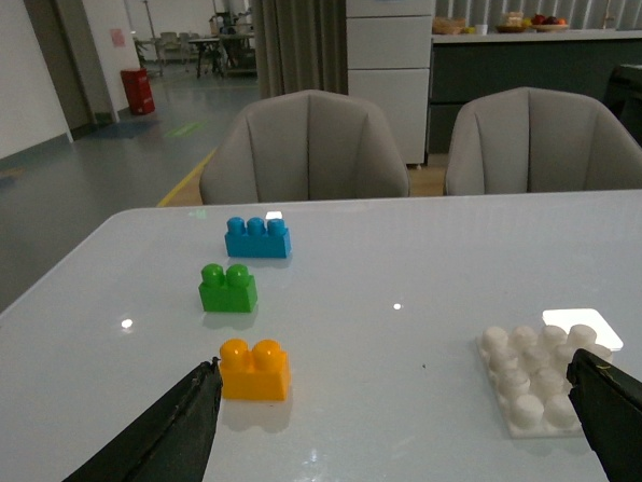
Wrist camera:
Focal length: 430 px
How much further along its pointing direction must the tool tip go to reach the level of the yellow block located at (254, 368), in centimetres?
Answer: 22.7 centimetres
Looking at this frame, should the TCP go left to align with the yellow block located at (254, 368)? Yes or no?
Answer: yes
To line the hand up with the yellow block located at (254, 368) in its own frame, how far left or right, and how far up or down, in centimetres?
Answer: 9.4 centimetres to the left and 22.1 centimetres down
